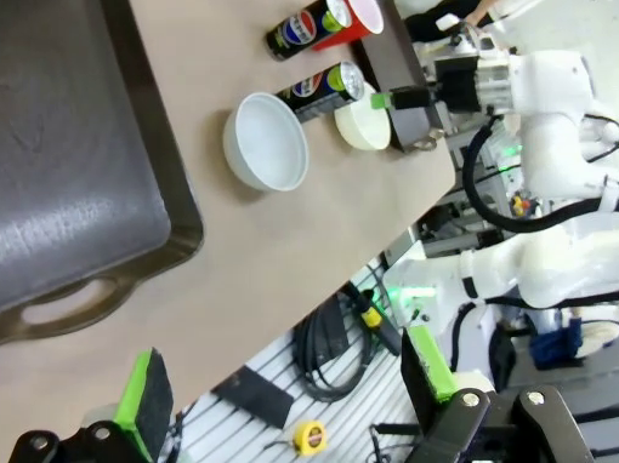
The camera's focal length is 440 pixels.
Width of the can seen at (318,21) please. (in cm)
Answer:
4.6 cm
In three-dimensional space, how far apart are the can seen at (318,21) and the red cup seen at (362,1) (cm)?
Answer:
13.0 cm
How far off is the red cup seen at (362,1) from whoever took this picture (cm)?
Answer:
62.3 cm
